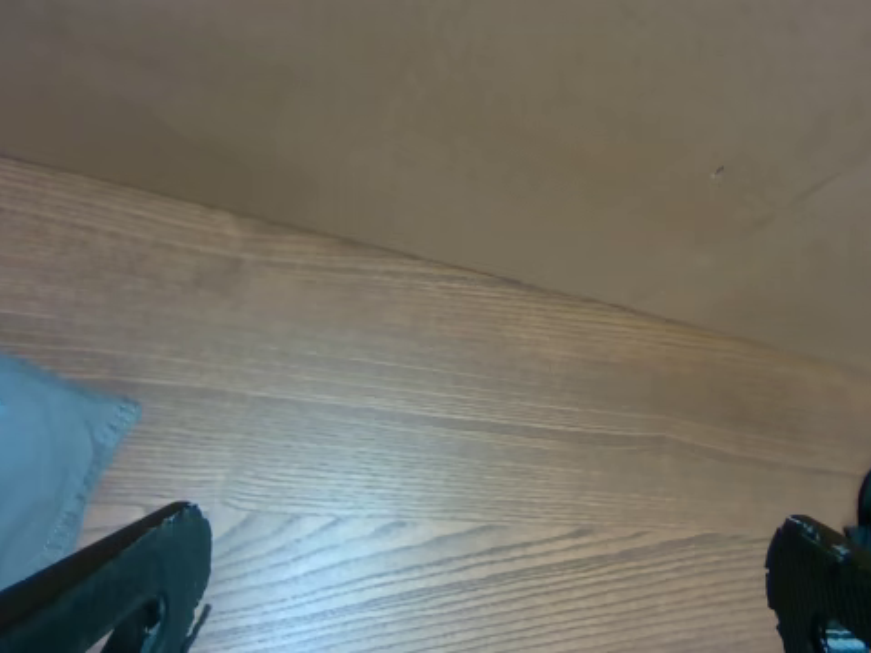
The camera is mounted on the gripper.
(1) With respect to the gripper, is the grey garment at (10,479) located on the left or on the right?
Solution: left
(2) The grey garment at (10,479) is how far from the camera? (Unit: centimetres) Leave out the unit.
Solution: 31.8
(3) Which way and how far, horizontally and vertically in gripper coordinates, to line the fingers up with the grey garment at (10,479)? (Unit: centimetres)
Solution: left 26.3, down 14.2
